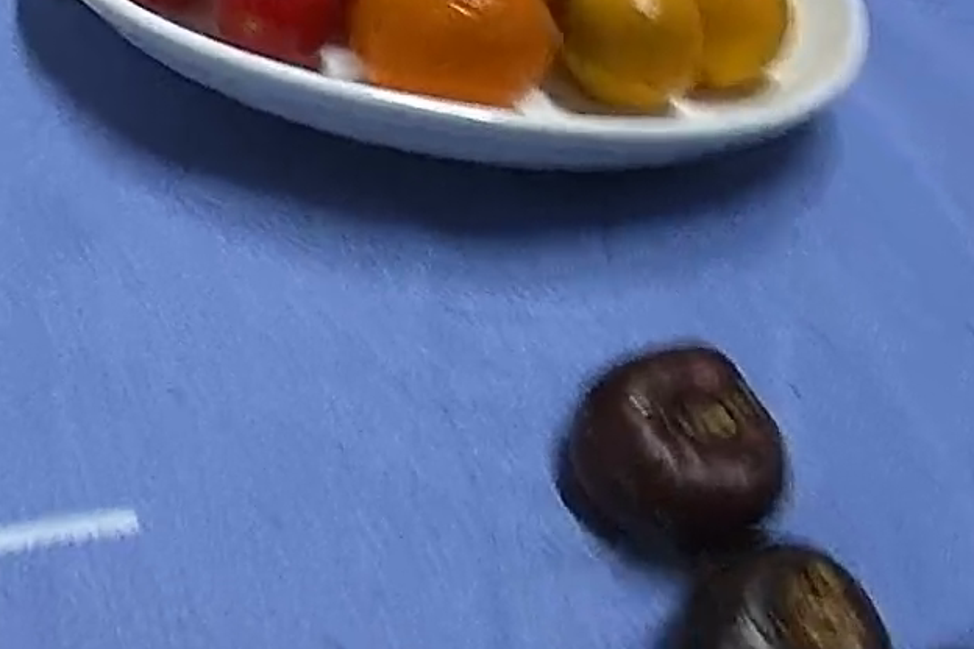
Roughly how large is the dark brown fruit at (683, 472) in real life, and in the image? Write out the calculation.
True size: about 3.8 cm
Edges: (611, 370), (732, 540)
Size in pixels = sqrt((732 - 611)^2 + (540 - 370)^2) = 209 px
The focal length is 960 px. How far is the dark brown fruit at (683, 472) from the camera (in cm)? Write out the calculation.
Depth = focal length * true size / size in pixels = 960 * 3.8 / 209 = 17.5 cm
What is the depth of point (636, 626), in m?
0.164
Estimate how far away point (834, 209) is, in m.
0.239
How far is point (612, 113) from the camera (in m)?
0.235
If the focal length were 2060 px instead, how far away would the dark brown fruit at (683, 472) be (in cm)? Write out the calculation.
Depth = focal length * true size / size in pixels = 2060 * 3.8 / 209 = 37.5 cm
